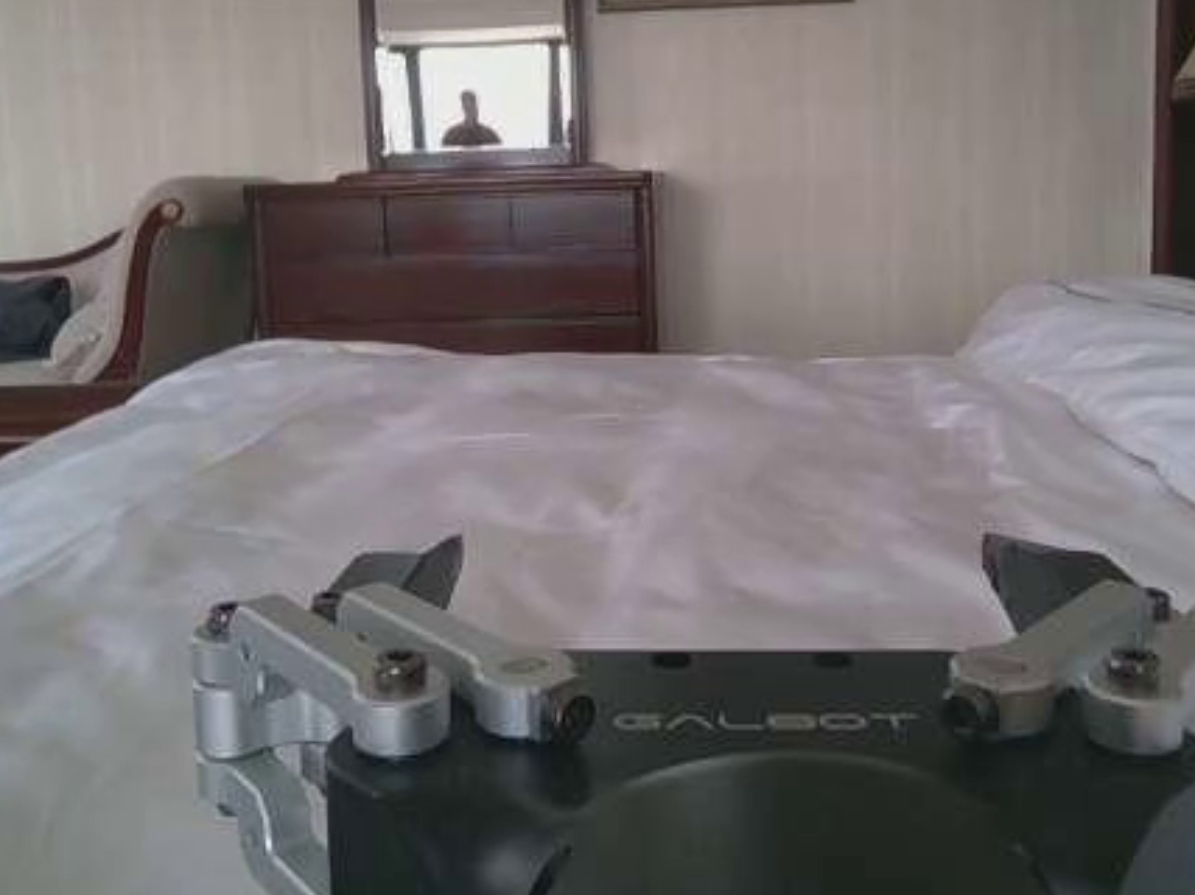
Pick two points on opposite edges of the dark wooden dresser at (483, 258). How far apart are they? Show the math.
Actual span ≈ 113.6 cm
Edges: (256, 258), (653, 258)
Span in pixels = 653 - 256 = 397 px
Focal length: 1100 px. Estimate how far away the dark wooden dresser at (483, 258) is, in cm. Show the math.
Depth = focal length · actual span / span in pixels = 1100 · 113.6 / 397 = 314.8 cm
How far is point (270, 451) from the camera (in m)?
1.02
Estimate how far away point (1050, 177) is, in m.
3.48
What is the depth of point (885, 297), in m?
3.54
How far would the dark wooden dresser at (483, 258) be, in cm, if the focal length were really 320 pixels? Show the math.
Depth = focal length · actual span / span in pixels = 320 · 113.6 / 397 = 91.6 cm
